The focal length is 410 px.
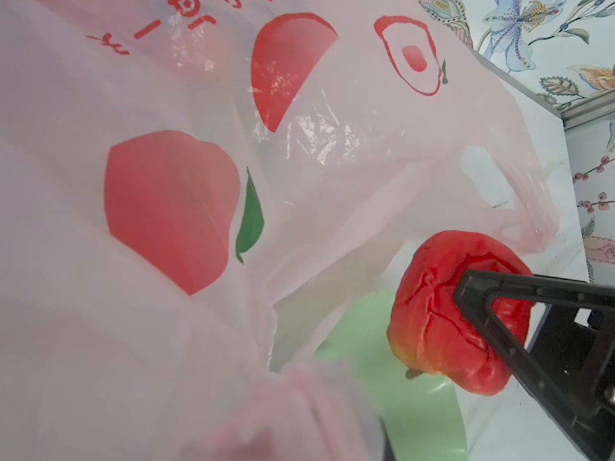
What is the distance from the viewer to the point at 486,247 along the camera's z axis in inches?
8.04

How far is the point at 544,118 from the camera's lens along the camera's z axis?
0.67m

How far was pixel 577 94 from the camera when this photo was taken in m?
0.72

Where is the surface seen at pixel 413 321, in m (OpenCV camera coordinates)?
(0.052, 0.041, 0.199)

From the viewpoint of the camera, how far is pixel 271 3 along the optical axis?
188mm

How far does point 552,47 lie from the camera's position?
62.4cm

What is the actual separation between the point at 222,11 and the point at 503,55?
0.62 metres

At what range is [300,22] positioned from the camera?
189 millimetres

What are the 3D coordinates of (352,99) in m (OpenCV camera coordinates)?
(0.023, -0.060, 0.198)

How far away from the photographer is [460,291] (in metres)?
0.18

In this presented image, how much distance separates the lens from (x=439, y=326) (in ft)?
0.63

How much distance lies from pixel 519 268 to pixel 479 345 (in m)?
0.05

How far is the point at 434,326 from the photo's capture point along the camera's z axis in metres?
0.19

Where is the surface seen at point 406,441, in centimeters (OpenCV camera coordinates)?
(7.8, 15.1, 31.9)
